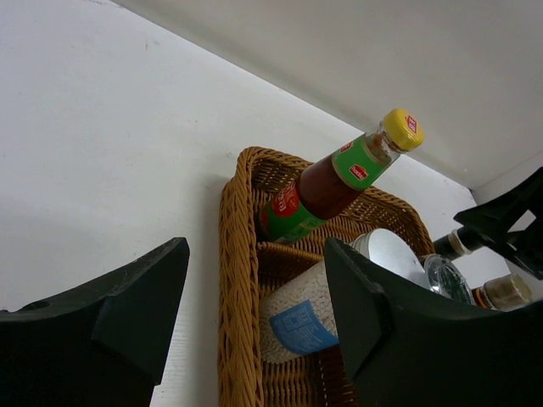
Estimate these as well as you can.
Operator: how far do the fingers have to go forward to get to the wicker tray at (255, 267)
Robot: 5.4 centimetres
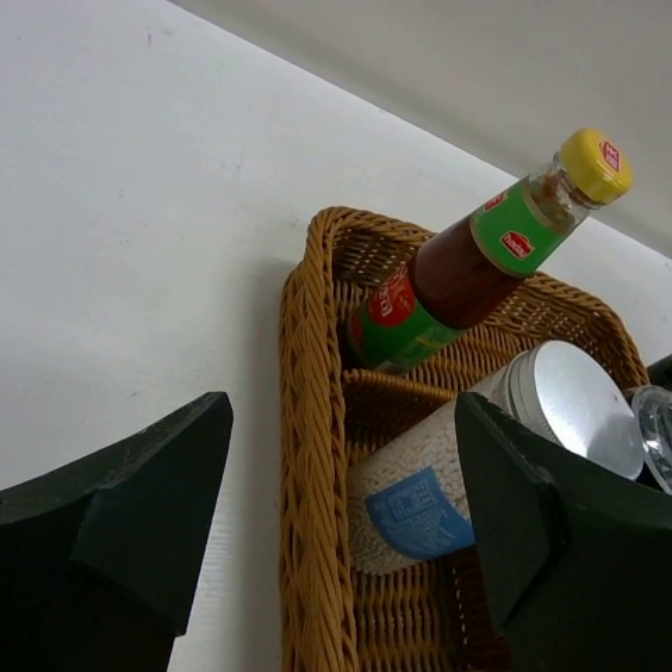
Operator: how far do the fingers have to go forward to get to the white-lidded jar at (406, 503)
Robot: 1.3 centimetres
